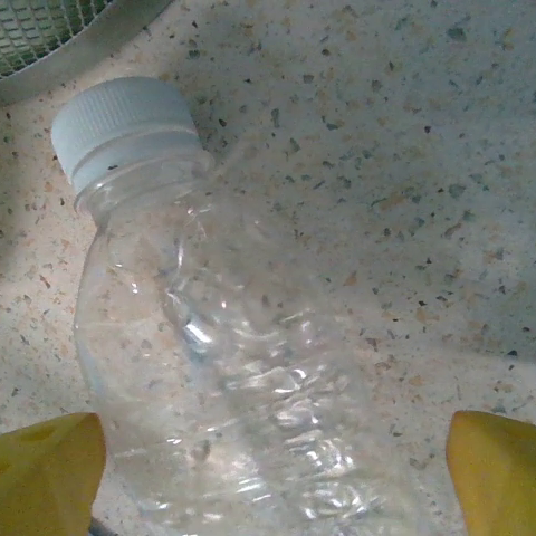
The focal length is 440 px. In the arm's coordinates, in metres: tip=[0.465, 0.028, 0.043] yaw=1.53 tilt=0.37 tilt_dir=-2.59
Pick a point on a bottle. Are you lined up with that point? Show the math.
Bottle: at (242, 430)
Spot straight below the gripper: (295, 384)
Gap right in the picture ≈ -0.015 m
Gap up in the picture ≈ -0.015 m
Picture right, in the arm's axes = (cos(yaw), sin(yaw)) = (cos(1.53), sin(1.53)) = (0.041, 0.999)
Picture up, in the arm's axes = (-sin(yaw), cos(yaw)) = (-0.999, 0.041)
Move = gap right × picture right + gap up × picture up = -0.015 × (0.041, 0.999) + (-0.015) × (-0.999, 0.041) = (0.014, -0.016) m
Target = tip + move = (0.465, 0.028) + (0.014, -0.016) = (0.479, 0.012) m
Length of the move = √(0.014² + (-0.016)²) = 0.021 m
Lined up (within 0.02 m)? 0.021 ≥ 0.02, so no
